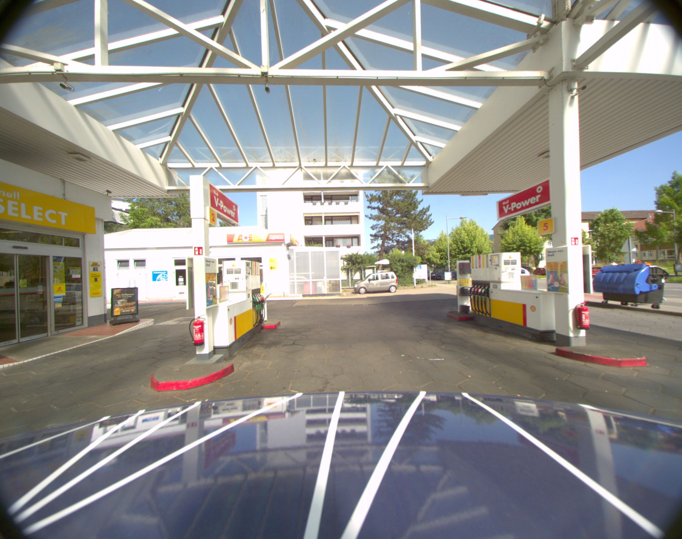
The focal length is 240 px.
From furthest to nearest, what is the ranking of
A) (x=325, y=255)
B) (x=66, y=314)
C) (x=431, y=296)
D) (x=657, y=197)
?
(x=657, y=197)
(x=325, y=255)
(x=431, y=296)
(x=66, y=314)

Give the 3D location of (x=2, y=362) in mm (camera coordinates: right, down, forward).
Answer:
(-7128, 1887, 5019)

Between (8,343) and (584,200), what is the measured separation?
542 inches

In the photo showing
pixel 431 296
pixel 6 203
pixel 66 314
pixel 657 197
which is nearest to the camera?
pixel 6 203

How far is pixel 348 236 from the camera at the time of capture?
29.6m

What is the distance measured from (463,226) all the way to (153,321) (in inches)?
1340

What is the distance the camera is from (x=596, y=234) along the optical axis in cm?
4830

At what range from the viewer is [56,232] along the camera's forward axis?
245 inches

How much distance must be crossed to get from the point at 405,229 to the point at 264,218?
18476 mm

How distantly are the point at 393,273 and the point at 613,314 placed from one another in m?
14.1

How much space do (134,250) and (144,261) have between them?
0.99m

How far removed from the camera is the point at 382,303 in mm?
13200

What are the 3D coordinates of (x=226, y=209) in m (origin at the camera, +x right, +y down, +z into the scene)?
(-2.53, -1.36, 5.23)

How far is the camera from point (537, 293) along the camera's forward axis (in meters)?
5.20

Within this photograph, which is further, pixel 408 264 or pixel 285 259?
pixel 408 264

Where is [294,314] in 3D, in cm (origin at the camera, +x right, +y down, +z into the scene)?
(-210, 184, 1053)

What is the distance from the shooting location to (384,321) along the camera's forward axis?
27.8ft

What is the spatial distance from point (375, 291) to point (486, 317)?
39.9 feet

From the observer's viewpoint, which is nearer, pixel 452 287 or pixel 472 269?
pixel 472 269

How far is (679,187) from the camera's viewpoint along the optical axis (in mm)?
35200

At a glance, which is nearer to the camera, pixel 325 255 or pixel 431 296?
pixel 431 296

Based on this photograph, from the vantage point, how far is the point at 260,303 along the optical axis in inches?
255

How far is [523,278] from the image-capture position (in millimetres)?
5849
